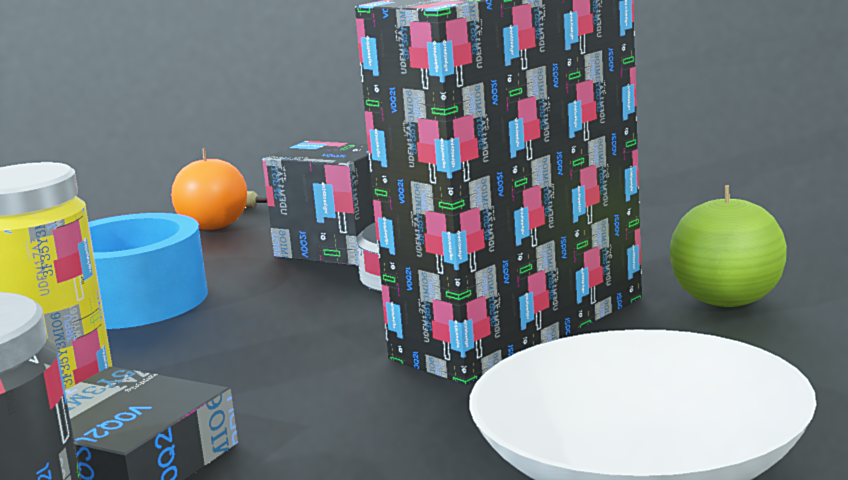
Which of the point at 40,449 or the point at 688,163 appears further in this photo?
the point at 688,163

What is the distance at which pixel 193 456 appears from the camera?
0.607 m

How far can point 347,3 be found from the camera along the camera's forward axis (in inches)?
96.30

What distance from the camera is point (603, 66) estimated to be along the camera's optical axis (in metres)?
0.723

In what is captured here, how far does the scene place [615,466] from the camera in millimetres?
575

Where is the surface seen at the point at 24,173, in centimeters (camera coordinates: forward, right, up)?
(65.3, -20.8, 3.5)

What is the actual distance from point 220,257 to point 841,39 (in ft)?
3.307

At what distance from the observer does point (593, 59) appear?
2.347ft

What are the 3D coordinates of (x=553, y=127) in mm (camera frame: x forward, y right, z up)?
(700, 72, 63)

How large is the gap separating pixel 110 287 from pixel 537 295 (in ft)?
0.917

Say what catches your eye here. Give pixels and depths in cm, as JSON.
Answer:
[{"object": "bowl", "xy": [642, 407], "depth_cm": 62.5}, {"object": "box", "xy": [319, 200], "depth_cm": 89.3}]

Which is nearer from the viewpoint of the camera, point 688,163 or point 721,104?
point 688,163

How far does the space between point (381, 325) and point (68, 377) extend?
203 millimetres

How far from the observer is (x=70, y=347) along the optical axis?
65.3 cm

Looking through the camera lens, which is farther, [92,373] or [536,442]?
[92,373]

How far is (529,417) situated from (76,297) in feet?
0.792

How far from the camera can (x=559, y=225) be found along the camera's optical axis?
0.718 m

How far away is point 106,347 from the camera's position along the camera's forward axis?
26.73 inches
